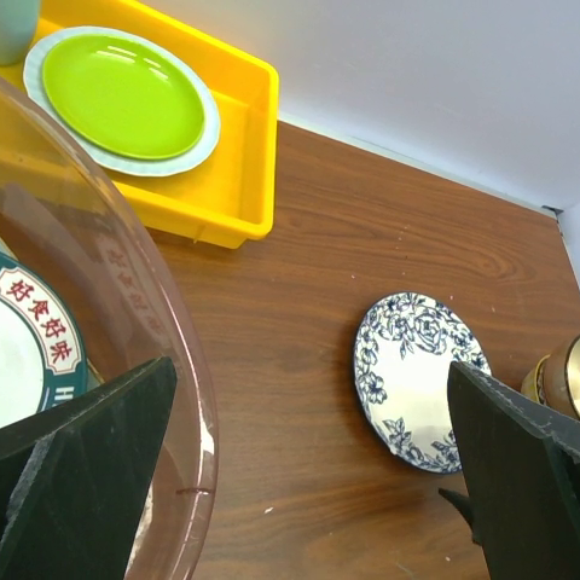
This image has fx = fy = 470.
<question>If one sentence says the bowl located at (15, 172) is not left of centre and another says the bowl located at (15, 172) is not right of centre, which sentence is correct, the first or the second?</question>
<answer>the second</answer>
<question>Looking at this photo directly, which side of the picture is the floral plate located at (409, 341) on, right or left?</question>
<answer>right</answer>
